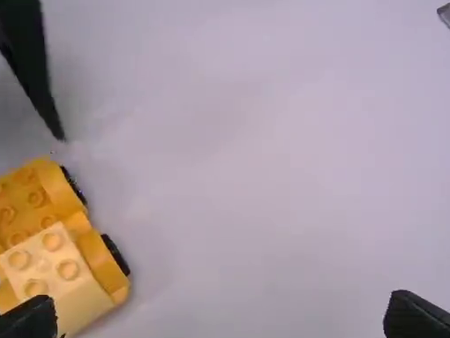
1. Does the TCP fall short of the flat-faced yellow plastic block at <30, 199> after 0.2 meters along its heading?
no
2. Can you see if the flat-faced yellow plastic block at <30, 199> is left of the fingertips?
yes
